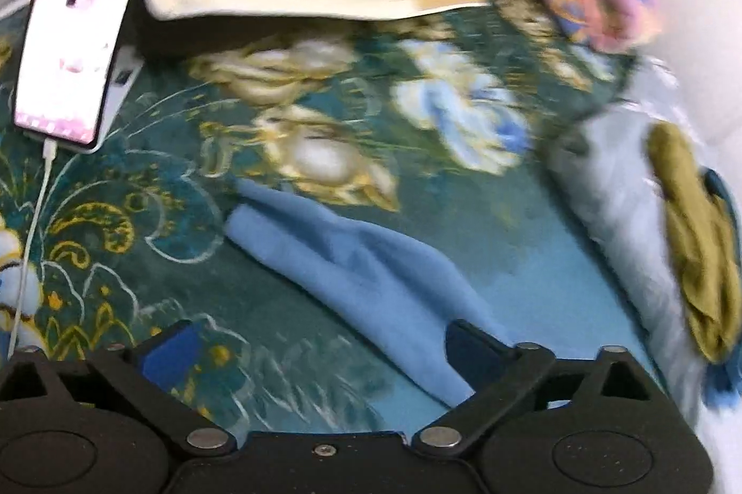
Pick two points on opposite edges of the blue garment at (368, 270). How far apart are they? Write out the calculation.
Actual span ~ 7.1 cm
Endpoints: (336, 312), (398, 232)
Span in the image = sqrt((398 - 336)**2 + (312 - 232)**2) = 101 px
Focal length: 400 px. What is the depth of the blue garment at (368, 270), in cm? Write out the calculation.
Distance from the camera = focal length * actual span / span in the image = 400 * 7.1 / 101 = 28.1 cm
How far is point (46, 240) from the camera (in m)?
0.216
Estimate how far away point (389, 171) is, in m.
0.347
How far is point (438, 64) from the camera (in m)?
0.444
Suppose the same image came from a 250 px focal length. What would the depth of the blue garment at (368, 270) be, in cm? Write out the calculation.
Distance from the camera = focal length * actual span / span in the image = 250 * 7.1 / 101 = 17.6 cm
